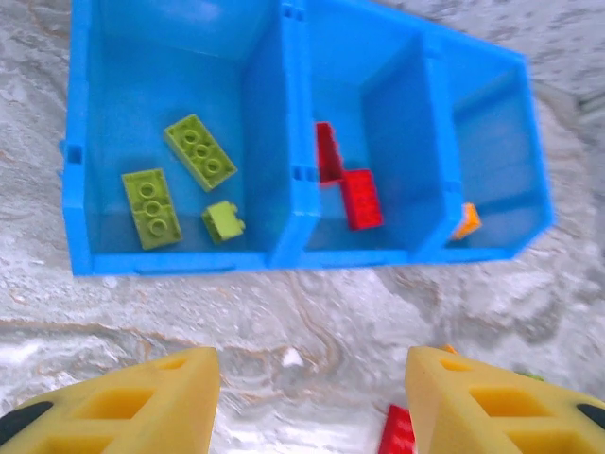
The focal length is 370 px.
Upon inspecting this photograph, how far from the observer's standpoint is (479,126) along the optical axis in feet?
1.58

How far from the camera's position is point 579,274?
23.46 inches

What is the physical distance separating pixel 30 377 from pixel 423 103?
0.41 meters

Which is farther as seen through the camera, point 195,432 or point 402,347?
point 402,347

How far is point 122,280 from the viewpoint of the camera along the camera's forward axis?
1.018 ft

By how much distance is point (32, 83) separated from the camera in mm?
307

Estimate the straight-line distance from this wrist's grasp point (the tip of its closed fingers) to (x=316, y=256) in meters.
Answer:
0.24

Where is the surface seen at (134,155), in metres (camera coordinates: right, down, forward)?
(-0.153, -0.064, 0.327)

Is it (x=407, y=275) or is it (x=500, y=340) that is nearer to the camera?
(x=407, y=275)

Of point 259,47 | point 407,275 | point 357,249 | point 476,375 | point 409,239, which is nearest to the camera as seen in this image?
point 476,375

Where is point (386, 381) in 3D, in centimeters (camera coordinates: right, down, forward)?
(8.6, 16.8, 40.4)

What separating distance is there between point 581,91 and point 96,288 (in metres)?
0.87

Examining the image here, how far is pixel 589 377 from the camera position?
56.0 centimetres

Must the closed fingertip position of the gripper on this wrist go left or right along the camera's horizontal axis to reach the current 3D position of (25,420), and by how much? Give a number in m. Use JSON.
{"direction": "left", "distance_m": 0.046}

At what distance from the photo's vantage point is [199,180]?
334 millimetres

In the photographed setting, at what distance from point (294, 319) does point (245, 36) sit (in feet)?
0.91

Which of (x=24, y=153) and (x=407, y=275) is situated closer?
(x=24, y=153)

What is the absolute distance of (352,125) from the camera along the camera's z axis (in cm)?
44.1

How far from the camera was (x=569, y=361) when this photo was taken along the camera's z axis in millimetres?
546

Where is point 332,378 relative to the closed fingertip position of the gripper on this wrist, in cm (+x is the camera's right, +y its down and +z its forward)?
(2.4, 11.9, 28.4)

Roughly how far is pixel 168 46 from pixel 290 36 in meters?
0.14

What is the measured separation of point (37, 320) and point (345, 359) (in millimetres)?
277

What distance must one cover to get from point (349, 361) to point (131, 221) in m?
0.25

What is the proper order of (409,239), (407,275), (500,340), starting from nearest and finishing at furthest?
(409,239), (407,275), (500,340)

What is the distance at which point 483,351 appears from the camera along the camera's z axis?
18.70 inches

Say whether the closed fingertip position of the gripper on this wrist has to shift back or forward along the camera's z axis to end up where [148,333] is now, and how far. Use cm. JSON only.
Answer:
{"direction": "forward", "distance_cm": 21.9}

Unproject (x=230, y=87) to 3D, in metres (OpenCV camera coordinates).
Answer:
(-0.079, -0.144, 0.379)
